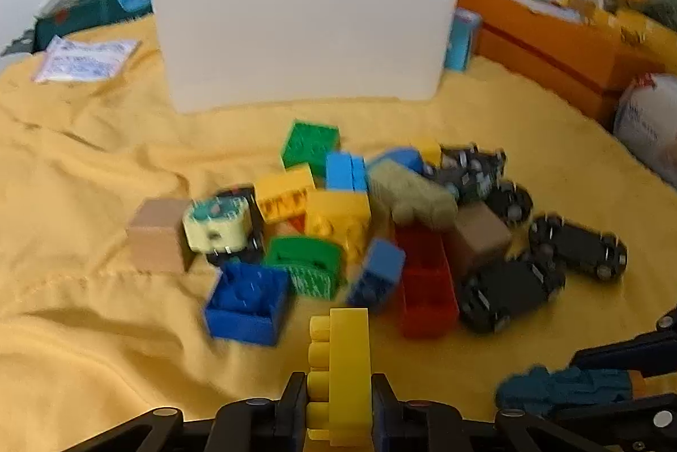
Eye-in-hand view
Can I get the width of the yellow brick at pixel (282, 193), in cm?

3.1

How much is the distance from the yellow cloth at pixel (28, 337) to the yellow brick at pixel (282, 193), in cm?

14.9

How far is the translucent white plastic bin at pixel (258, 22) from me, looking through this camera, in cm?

27.1

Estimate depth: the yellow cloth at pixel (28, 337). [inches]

6.4

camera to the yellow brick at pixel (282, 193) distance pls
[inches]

8.3

